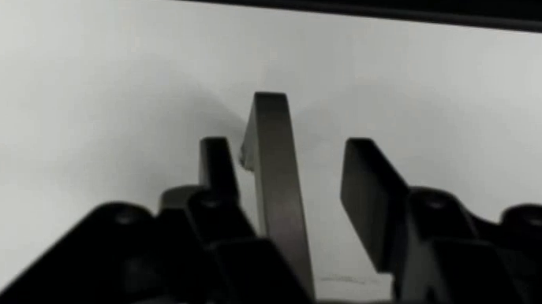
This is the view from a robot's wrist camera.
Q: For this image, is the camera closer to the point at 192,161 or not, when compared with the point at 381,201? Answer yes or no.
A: no
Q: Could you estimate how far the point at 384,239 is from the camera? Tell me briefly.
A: Roughly 5.7 inches.
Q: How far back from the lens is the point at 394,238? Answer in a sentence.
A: It's about 5.6 inches away.
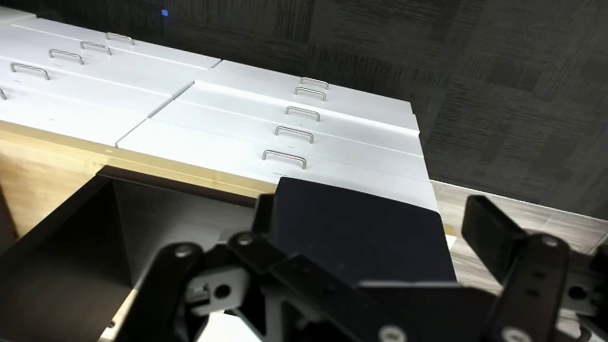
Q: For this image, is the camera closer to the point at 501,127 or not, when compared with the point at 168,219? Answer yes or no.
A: no
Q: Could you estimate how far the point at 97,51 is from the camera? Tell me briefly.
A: Roughly 48.4 inches.
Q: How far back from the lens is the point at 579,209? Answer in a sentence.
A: It's about 68.1 inches away.
